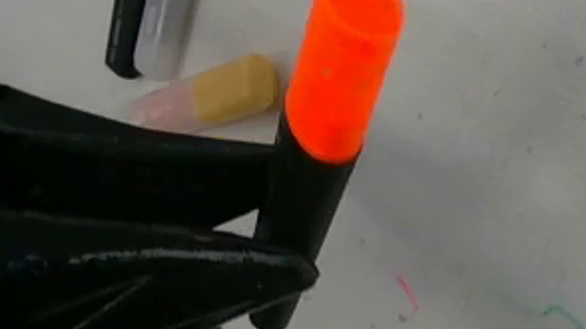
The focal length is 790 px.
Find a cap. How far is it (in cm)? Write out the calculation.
Position in the image: (357, 10)
Opposite edges: (302, 47), (386, 71)
Size in the image = √((386 - 302)² + (71 - 47)²) = 87 px
True size ≈ 1.7 cm
Distance from the camera = focal length × true size / size in the image = 790 × 1.7 / 87 = 15.4 cm
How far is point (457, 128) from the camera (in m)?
0.264
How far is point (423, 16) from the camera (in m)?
0.269
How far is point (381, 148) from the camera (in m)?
0.288
